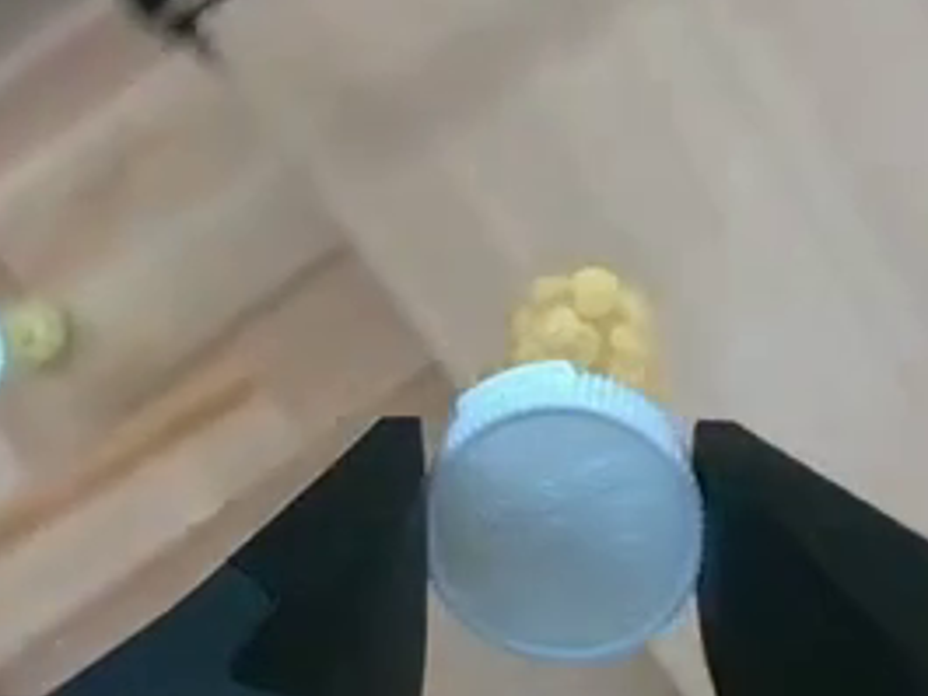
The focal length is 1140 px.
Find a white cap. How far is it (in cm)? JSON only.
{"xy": [562, 494], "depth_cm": 10.1}
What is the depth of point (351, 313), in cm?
37.2
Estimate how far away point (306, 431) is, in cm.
37.5
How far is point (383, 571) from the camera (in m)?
0.077
